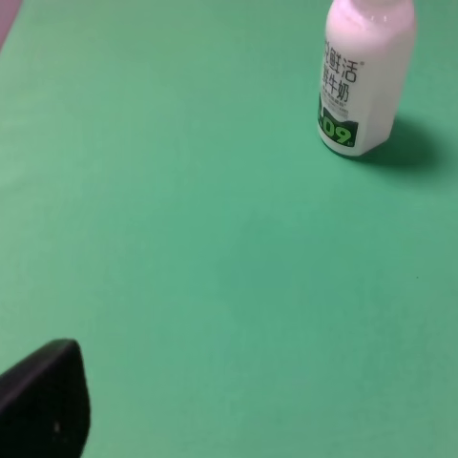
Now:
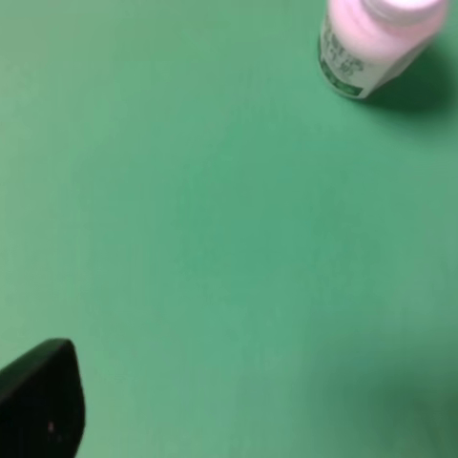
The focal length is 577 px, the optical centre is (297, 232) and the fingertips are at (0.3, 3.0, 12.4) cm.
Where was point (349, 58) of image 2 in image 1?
[345, 66]
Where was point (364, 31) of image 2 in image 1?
[355, 24]
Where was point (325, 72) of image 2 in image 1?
[326, 127]
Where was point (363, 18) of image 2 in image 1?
[353, 14]
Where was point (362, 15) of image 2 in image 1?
[352, 12]
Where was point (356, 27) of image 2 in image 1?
[348, 23]
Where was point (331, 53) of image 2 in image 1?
[330, 84]
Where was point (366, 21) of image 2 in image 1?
[356, 15]
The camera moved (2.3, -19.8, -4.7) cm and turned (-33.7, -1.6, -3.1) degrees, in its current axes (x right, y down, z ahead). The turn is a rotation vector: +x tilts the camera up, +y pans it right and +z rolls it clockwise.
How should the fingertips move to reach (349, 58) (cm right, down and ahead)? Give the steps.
Match in image 1: (345, 66)
Lens distortion: small
Without the rotation = (345, 66) rotated by (33.7, 1.6, 3.1) degrees = (415, -445)
Parallax in y = -445 - 58 = -503 px
Pixels from centre = -445 - 232 = -677 px
Depth = (focal length · move down - pixels from centre · move ahead) / parallax = (577 · (-19.8) - (-677) · (-4.7)) / (-503) = (-11424.6 - 3181.9) / (-503) = -14606.5 / (-503) = 29.0 cm
Right of the camera = (x - centre x) · depth / focal length = (349 - 297) · 29.0 / 577 = 2.6 cm
Down from the camera = (y - centre y) · depth / focal length = (58 - 232) · 29.0 / 577 = -8.7 cm
Offset = (right, down, depth) - fingertips = (2.6, -8.7, 29.0) - (0.3, 3.0, 12.4) = (2.3, -11.7, 16.6) cm
Between the fingers? no
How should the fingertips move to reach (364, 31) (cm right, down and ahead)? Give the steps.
Match in image 1: (355, 24)
Lens distortion: small
Without the rotation = (355, 24) rotated by (33.7, 1.6, 3.1) degrees = (441, -543)
Parallax in y = -543 - 31 = -574 px
Pixels from centre = -543 - 232 = -775 px
Depth = (focal length · move down - pixels from centre · move ahead) / parallax = (577 · (-19.8) - (-775) · (-4.7)) / (-574) = (-11424.6 - 3642.5) / (-574) = -15067.1 / (-574) = 26.2 cm
Right of the camera = (x - centre x) · depth / focal length = (364 - 297) · 26.2 / 577 = 3.0 cm
Down from the camera = (y - centre y) · depth / focal length = (31 - 232) · 26.2 / 577 = -9.1 cm
Offset = (right, down, depth) - fingertips = (3.0, -9.1, 26.2) - (0.3, 3.0, 12.4) = (2.7, -12.1, 13.8) cm
Between the fingers? no
